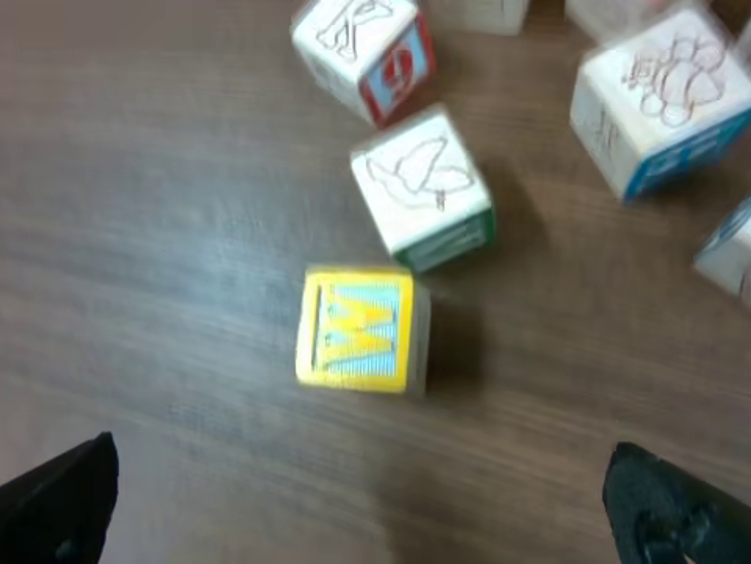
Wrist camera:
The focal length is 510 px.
**If you read the image row by row starting at the bottom edge, which of the blue-sided cube at (664, 96) or the yellow cube at (365, 326) comes up first?**
The yellow cube

**Quick one: tapping the bird-marked cube at (424, 185) to move it nearer the blue-sided cube at (664, 96). left or right side, as seen in the image?**
Left

**If the gripper moved a little to the left in this view, would it get closer to the blue-sided cube at (664, 96)?**
No

